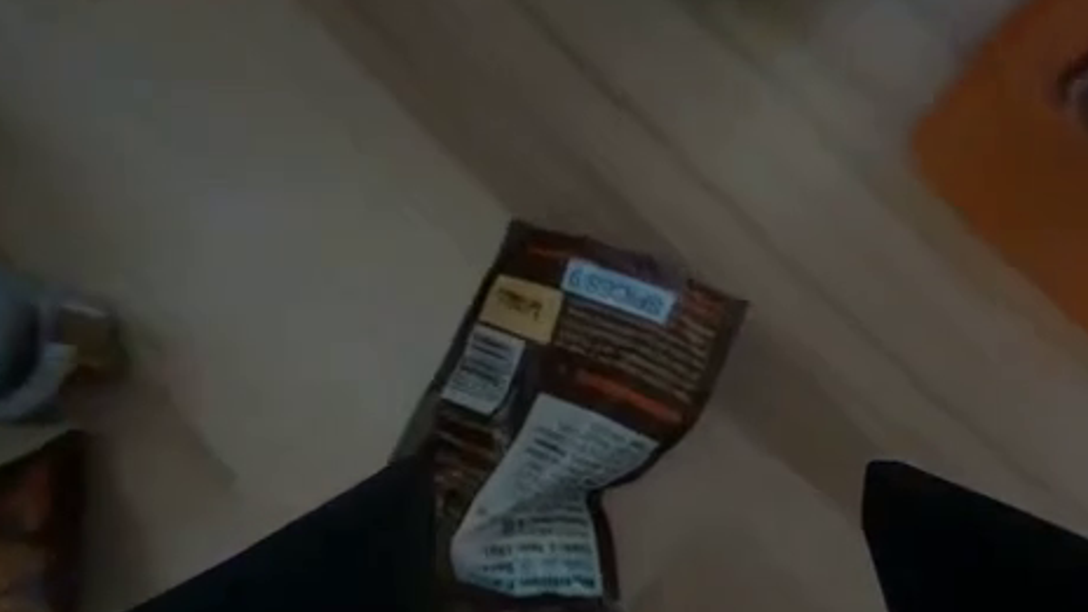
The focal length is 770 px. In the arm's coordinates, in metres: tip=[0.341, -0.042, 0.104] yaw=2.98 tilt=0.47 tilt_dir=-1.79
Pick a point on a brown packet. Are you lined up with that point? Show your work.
Brown packet: at (547, 446)
Spot straight below the gripper: (617, 465)
Gap right in the picture ≈ -0.019 m
Gap up in the picture ≈ 0.005 m
Picture right, in the arm's axes = (cos(yaw), sin(yaw)) = (cos(2.98), sin(2.98)) = (-0.987, 0.161)
Picture up, in the arm's axes = (-sin(yaw), cos(yaw)) = (-0.161, -0.987)
Move = gap right × picture right + gap up × picture up = -0.019 × (-0.987, 0.161) + 0.005 × (-0.161, -0.987) = (0.018, -0.008) m
Goal = tip + move = (0.341, -0.042) + (0.018, -0.008) = (0.359, -0.050) m
Distance to move = √(0.018² + (-0.008)²) = 0.01970 m
Lined up (within 0.02 m)? 0.01970 < 0.02, so yes
